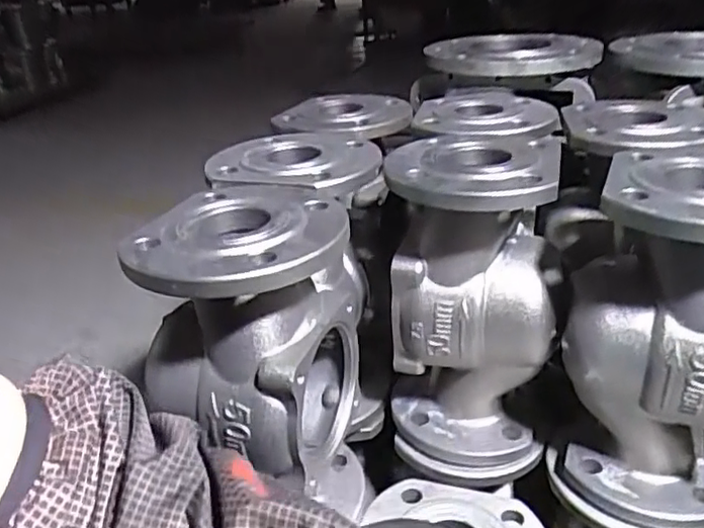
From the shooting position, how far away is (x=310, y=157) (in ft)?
1.846

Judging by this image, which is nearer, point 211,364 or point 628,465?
point 211,364

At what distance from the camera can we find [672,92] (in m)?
0.653

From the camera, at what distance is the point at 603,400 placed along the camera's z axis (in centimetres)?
52.2

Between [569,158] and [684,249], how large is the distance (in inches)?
7.21

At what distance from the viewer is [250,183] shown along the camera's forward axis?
0.514 metres

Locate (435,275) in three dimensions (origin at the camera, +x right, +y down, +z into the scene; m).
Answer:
(0.071, 0.010, 0.546)

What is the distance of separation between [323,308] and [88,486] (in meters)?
0.253

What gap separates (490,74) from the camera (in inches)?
27.08

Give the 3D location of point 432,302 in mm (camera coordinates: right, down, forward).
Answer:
(69, 34, 551)

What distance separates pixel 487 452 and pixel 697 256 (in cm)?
25.3

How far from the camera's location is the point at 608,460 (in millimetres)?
570

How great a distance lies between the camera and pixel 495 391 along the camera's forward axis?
59.7cm

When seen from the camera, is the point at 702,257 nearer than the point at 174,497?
No

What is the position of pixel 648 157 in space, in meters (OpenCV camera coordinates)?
(0.234, -0.084, 0.511)

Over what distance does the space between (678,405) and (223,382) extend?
1.106ft

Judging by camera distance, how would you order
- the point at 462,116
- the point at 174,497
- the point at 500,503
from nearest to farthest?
1. the point at 174,497
2. the point at 500,503
3. the point at 462,116

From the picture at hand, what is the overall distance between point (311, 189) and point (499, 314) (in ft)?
0.621

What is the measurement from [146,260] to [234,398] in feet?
0.376

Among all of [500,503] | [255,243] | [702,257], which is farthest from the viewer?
[500,503]

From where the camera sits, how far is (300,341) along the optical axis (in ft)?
1.466

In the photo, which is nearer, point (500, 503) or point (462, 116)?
point (500, 503)

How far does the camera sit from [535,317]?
0.535 metres
